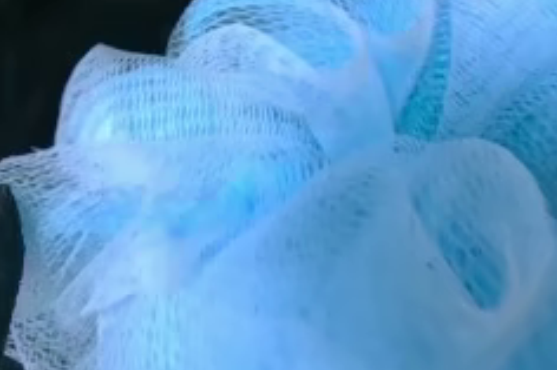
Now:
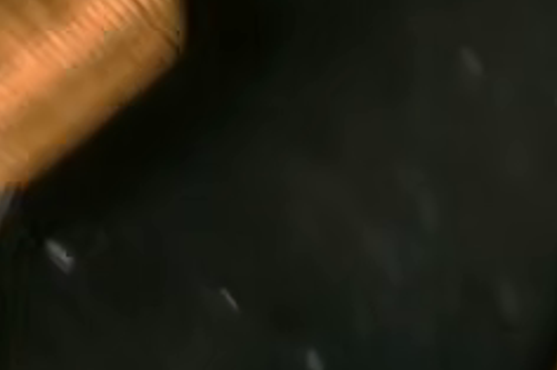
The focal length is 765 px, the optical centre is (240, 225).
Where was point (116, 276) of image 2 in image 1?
out of view
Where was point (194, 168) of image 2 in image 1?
[70, 8]
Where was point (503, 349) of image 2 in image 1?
out of view
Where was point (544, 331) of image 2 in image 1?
out of view
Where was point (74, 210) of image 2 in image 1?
out of view
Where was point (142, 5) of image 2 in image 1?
out of view
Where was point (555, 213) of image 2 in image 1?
hidden
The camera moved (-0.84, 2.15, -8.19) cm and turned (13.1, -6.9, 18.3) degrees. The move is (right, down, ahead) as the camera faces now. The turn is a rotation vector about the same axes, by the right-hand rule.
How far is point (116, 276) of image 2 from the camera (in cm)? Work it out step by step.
In image 1: out of view, so can't triangulate
Depth ~ 25.5 cm
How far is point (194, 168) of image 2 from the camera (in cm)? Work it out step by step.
In image 1: (70, 8)
Lens distortion: small
Without the rotation = (70, 8) rotated by (-13.1, 6.9, -18.3) degrees = (138, 235)
Disparity in y = 235 - 168 = 67 px
Pixels from centre = 235 - 225 = 10 px
Depth = (focal length * move down - pixels from centre * move ahead) / disparity = (765 * 2.15 - 10 * (-8.19)) / 67 = (1644.75 - (-81.9)) / 67 = 1726.65 / 67 = 25.8 cm
